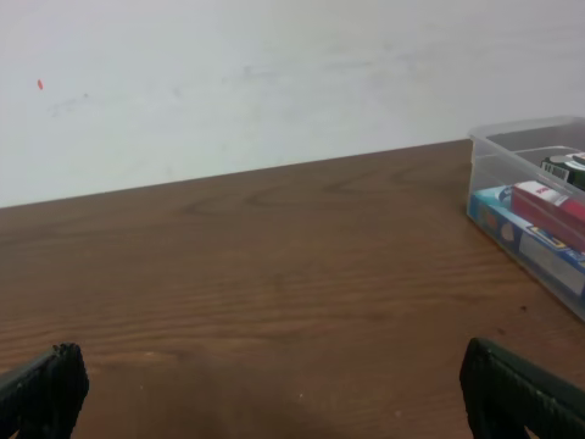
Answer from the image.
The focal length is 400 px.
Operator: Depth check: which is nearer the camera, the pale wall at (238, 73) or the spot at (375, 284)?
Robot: the spot at (375, 284)
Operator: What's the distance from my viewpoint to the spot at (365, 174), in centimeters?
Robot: 59 centimeters
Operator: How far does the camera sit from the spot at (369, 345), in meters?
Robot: 0.32 meters
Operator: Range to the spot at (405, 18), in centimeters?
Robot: 56 centimeters
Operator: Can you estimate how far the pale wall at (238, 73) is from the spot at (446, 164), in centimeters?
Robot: 33 centimeters
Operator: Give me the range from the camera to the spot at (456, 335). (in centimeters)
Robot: 32 centimeters
